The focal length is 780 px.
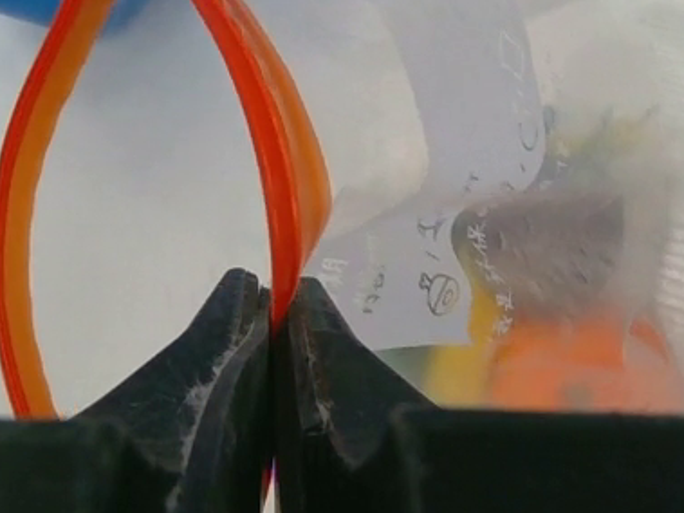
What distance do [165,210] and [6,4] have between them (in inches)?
5.52

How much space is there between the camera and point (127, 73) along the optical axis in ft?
1.529

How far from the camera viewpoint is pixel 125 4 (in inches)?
18.27

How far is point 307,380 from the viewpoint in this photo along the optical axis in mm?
97

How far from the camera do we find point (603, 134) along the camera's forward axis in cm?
35.2

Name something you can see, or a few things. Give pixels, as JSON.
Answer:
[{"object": "zip-top bag", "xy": [428, 105]}, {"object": "zipper", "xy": [53, 100]}]

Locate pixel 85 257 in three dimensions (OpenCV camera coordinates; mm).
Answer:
(-154, 0, 460)

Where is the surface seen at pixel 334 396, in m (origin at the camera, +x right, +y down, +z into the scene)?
(-0.001, 0.016, 0.090)

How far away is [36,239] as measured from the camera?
476mm

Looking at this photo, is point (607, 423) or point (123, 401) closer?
point (607, 423)

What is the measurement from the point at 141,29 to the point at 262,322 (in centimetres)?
39.2

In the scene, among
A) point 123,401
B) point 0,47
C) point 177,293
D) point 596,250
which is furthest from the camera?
point 0,47

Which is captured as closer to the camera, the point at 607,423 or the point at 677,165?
the point at 607,423

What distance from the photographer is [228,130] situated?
1.419ft

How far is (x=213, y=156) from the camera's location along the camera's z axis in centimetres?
43.5

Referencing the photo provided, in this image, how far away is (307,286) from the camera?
0.458 feet

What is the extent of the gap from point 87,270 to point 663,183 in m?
0.314

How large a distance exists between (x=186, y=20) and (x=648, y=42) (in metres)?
0.256
